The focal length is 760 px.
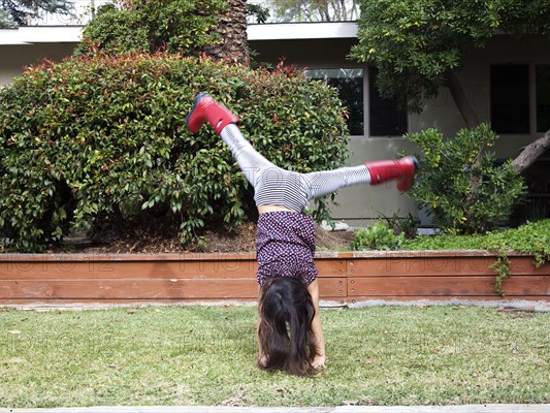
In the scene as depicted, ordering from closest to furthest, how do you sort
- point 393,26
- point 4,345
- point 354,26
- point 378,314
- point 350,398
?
point 350,398
point 4,345
point 378,314
point 393,26
point 354,26

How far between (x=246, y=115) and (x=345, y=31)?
13.7 ft

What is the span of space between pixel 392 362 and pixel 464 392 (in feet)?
2.85

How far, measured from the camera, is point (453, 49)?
10.2 metres

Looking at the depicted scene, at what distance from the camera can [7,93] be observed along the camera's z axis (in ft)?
28.1

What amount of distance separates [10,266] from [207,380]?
4.05 meters

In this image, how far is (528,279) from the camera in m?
7.86

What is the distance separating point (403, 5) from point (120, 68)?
3.74m

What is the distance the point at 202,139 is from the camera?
8272 millimetres

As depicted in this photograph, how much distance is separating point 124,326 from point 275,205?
242 centimetres

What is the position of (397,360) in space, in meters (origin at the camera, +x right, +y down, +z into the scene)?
(0.89, 1.12, 5.52)

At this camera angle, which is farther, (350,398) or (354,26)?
(354,26)

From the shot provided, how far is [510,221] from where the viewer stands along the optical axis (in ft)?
38.3

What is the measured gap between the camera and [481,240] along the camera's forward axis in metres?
8.26

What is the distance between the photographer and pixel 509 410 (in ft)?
14.3

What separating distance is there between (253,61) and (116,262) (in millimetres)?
4924

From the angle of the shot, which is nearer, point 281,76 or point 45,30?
point 281,76

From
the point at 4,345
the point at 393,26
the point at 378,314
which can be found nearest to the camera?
the point at 4,345

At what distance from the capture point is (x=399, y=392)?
4.68 m

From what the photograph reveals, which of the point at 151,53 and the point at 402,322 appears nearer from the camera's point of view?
the point at 402,322

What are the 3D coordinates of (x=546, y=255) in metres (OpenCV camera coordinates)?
(2.78, 0.50, 7.76)

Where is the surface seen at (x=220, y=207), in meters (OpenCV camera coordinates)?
(-0.62, 0.01, 8.67)

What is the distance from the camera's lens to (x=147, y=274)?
8135mm
